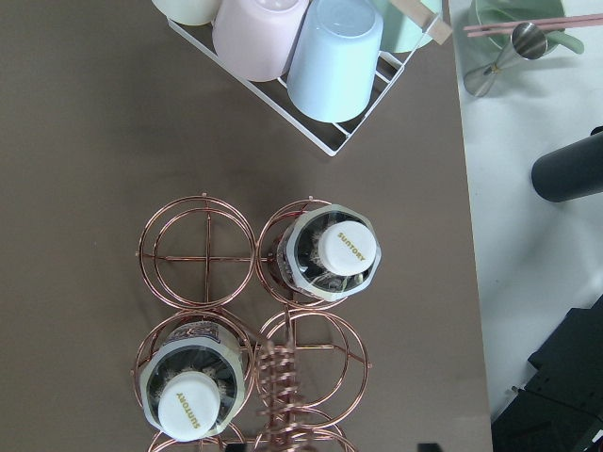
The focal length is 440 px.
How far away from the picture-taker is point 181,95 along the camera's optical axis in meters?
0.457

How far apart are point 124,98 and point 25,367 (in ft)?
0.907

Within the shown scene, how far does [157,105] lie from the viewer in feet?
1.482

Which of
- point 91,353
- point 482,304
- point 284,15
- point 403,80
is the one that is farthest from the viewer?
point 482,304

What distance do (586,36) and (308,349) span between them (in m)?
0.624

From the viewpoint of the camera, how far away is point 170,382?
23.9 cm

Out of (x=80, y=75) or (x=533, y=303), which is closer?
(x=80, y=75)

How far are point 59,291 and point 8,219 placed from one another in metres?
0.085

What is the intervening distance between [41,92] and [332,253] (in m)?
0.368

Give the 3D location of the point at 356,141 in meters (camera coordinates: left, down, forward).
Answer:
(-0.060, -0.095, 0.478)

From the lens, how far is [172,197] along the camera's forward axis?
44.3 cm

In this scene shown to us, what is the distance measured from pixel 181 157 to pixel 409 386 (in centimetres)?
33.3

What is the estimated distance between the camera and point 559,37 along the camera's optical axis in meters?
0.579

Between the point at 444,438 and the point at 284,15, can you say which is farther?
the point at 444,438

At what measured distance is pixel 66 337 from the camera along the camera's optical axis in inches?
16.27

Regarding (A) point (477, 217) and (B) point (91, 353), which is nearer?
(B) point (91, 353)

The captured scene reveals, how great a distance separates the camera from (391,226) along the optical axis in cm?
47.2

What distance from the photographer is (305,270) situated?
272 mm

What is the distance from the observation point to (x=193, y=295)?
434 millimetres

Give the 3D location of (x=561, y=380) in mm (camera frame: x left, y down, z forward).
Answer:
(-303, 178, 510)

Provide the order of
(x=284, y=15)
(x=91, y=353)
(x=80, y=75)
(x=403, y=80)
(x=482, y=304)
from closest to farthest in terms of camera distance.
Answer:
1. (x=284, y=15)
2. (x=91, y=353)
3. (x=80, y=75)
4. (x=403, y=80)
5. (x=482, y=304)

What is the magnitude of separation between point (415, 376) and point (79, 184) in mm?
392

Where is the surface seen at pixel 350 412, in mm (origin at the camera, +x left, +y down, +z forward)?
(-48, 185, 440)
